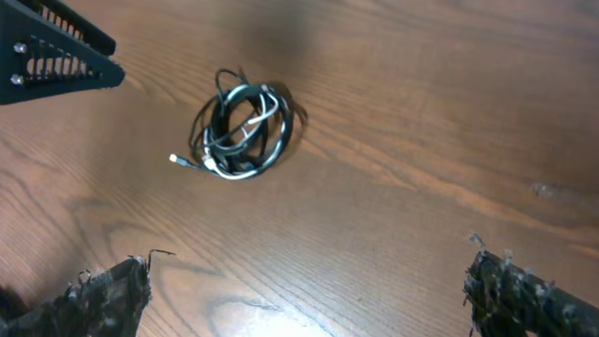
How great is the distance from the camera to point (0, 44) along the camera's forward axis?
0.638 feet

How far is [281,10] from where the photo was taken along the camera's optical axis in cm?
49.1

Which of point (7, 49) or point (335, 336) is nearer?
point (7, 49)

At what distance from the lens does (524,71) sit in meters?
0.35

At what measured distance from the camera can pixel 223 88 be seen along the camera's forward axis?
481mm

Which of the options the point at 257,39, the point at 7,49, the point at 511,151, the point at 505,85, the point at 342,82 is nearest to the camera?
the point at 7,49

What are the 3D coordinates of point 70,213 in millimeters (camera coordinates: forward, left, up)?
(510, 364, -72)

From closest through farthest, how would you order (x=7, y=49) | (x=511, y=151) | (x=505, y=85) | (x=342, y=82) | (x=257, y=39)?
(x=7, y=49), (x=511, y=151), (x=505, y=85), (x=342, y=82), (x=257, y=39)

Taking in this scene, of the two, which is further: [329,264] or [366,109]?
[366,109]

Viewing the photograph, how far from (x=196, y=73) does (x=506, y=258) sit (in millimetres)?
476

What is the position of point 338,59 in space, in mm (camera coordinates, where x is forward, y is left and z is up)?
(431, -52, 145)

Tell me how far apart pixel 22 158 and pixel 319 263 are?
59.6cm

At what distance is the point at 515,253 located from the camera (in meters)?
0.30

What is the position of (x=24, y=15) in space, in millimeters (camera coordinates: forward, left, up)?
(196, 167, 93)

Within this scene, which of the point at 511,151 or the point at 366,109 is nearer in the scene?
the point at 511,151

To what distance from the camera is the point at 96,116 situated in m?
0.56

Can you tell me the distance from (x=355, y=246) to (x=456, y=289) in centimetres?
10.5

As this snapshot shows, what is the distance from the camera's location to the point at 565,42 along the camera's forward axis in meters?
0.34

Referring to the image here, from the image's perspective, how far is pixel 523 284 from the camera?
0.07 metres

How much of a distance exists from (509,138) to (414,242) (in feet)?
0.48

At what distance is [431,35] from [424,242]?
0.25 m

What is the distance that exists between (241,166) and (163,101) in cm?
20.5

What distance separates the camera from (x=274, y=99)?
414 mm
